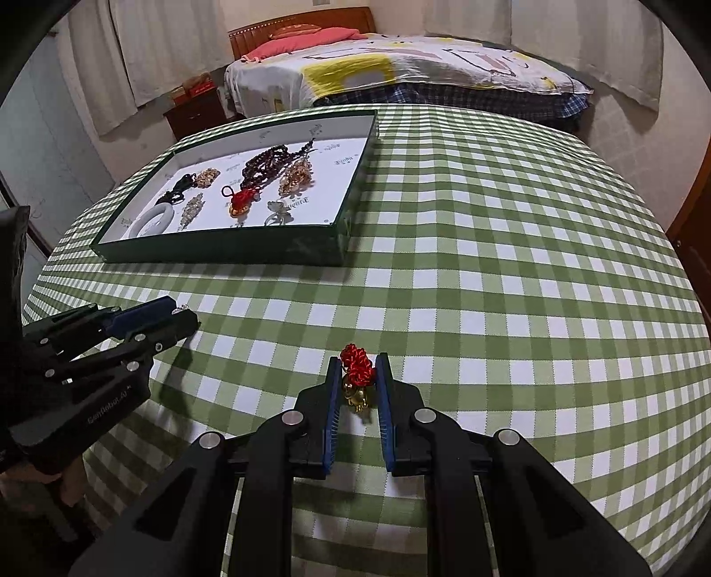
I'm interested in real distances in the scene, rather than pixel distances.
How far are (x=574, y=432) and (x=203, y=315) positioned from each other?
0.24 m

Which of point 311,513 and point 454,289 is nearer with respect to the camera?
point 311,513

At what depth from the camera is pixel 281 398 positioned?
0.13 meters

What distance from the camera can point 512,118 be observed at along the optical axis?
0.36 m

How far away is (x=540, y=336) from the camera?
0.430 ft

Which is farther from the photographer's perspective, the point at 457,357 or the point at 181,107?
the point at 181,107

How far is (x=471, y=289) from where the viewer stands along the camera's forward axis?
0.507 feet

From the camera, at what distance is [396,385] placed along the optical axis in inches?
3.69

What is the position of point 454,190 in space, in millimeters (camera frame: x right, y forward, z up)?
(80, 208, 90)

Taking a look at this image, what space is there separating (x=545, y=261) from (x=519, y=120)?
0.39 m

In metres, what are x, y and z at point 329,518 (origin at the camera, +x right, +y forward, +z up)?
(-0.014, 0.094, -0.102)

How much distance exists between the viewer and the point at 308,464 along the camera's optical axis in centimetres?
6.2

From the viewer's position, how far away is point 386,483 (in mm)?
102

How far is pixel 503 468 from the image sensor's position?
0.174 feet

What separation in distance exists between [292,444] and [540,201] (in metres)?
0.26

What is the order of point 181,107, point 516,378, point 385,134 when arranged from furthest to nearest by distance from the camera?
point 181,107, point 385,134, point 516,378

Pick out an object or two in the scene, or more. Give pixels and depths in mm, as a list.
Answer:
- gold pendant (355, 377): 114 mm
- green checked cloth (510, 289): 151 mm
- tray (337, 239): 154 mm

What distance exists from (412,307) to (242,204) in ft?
0.56
